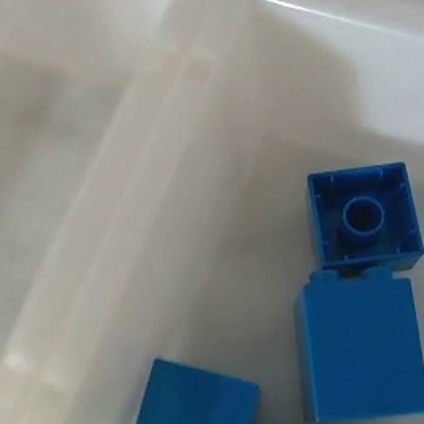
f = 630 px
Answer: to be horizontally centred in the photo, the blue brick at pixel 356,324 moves left.
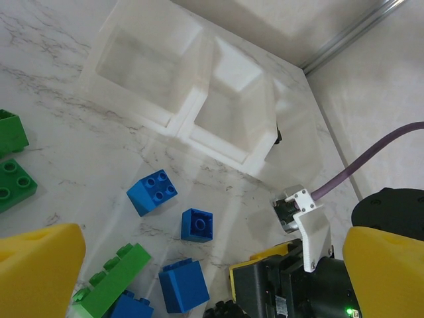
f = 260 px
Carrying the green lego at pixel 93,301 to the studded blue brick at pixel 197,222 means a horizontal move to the right in the frame.
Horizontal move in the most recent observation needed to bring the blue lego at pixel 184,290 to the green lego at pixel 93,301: left.
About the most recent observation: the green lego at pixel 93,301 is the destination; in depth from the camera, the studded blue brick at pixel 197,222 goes closer
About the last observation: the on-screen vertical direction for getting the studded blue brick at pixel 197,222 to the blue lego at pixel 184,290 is down
